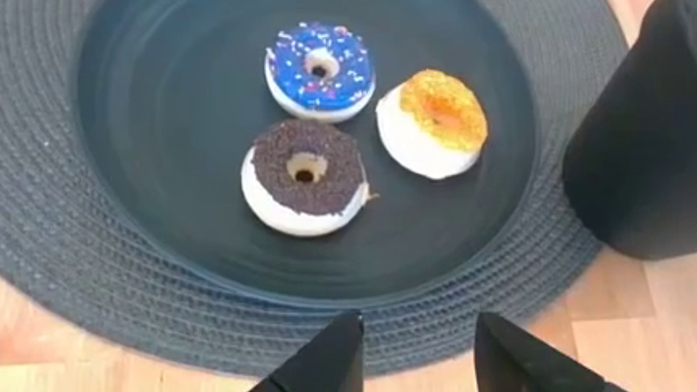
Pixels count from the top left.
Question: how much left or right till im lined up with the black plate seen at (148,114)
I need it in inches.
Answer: left: 4 inches

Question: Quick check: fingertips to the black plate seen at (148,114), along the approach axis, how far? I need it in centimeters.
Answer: 13 centimeters

